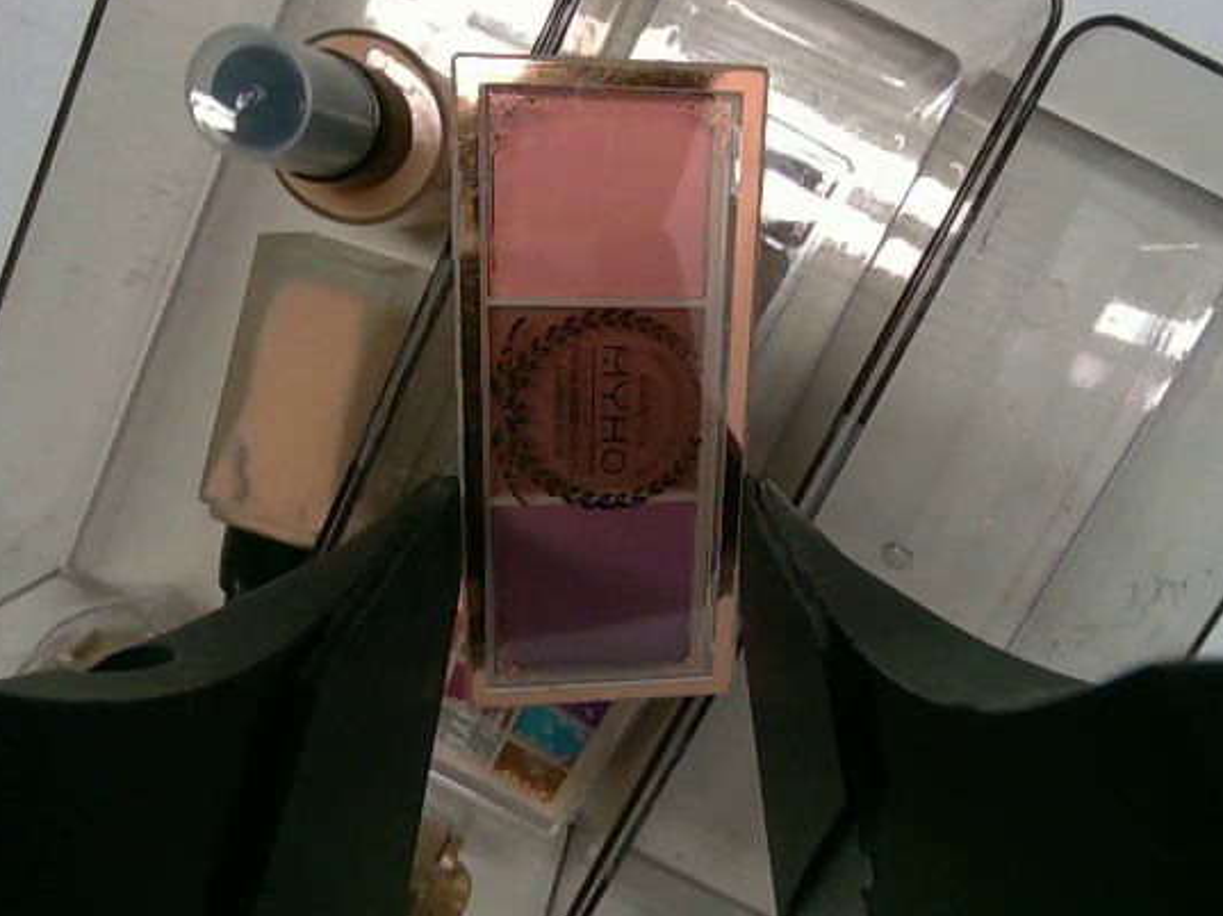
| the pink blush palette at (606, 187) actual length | 4.0 inches. |
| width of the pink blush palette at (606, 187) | 1.7 inches. |
